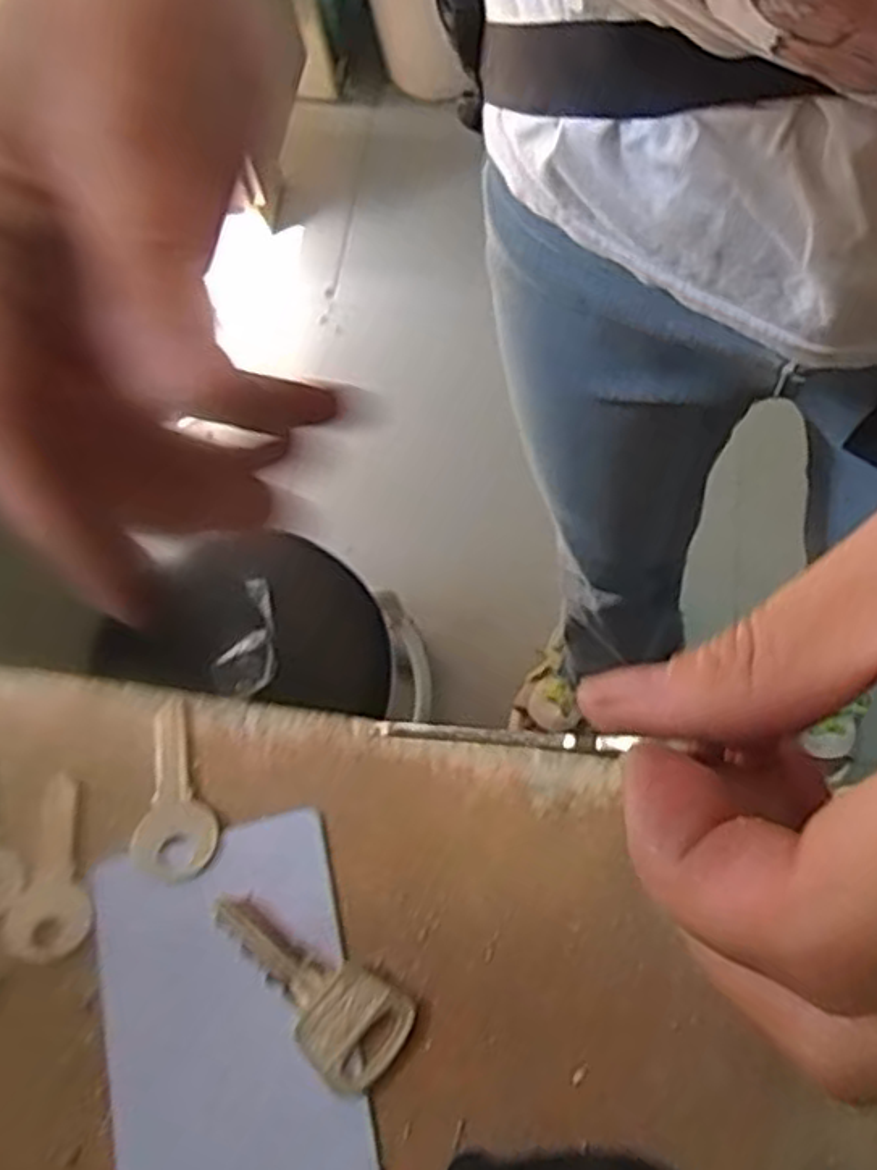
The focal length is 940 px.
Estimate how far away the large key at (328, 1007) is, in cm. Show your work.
Opposite edges: (214, 914), (409, 1038)
Actual size ≈ 5.3 cm
Apparent size = √((409 - 214)² + (1038 - 914)²) = 231 px
Depth = focal length · actual size / apparent size = 940 · 5.3 / 231 = 21.6 cm
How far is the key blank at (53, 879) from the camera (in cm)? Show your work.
Opposite edges: (77, 782), (17, 959)
Actual size ≈ 4.4 cm
Apparent size = √((77 - 17)² + (959 - 782)²) = 187 px
Depth = focal length · actual size / apparent size = 940 · 4.4 / 187 = 22.1 cm
